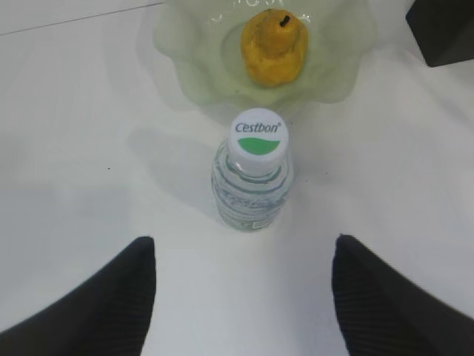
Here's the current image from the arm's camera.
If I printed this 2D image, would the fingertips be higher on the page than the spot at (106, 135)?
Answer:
No.
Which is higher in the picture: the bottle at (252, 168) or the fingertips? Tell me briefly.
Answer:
In the picture, the bottle at (252, 168) appears higher than the fingertips.
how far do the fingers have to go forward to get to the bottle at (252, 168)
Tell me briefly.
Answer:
76 millimetres along the approach axis.
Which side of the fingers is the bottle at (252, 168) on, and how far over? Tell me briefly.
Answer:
About 5 millimetres right, I think.
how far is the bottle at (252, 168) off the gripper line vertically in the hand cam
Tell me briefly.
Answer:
Move 3 millimetres up.
